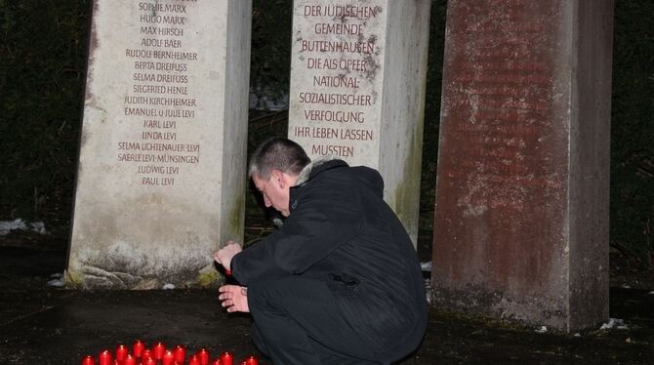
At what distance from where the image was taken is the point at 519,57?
6246mm

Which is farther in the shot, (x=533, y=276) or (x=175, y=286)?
(x=175, y=286)

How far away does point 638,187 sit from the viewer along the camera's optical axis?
8.20m

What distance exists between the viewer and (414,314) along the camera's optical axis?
4.10 m

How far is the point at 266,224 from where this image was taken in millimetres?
9586

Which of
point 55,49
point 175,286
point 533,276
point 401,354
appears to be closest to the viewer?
point 401,354

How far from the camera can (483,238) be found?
21.2ft

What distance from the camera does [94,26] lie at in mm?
7312

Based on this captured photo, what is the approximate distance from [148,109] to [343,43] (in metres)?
1.56

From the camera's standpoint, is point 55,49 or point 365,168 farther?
point 55,49

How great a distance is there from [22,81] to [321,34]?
353 cm

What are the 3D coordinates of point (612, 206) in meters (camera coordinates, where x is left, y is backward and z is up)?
(-2.42, -8.25, -0.20)

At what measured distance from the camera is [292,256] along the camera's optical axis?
13.2 feet

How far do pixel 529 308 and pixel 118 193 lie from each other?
124 inches

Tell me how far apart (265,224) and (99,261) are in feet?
8.17

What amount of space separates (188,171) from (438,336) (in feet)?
7.81

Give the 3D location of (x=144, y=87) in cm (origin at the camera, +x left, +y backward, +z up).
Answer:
(137, -733, 72)

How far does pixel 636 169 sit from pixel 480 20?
269cm

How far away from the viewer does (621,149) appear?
8.13m

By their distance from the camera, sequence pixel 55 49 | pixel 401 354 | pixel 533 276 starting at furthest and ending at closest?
pixel 55 49, pixel 533 276, pixel 401 354

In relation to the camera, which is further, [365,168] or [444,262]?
[444,262]

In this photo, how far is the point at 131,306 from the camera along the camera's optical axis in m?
6.90

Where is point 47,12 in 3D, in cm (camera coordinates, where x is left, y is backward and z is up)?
(258, -898, 157)
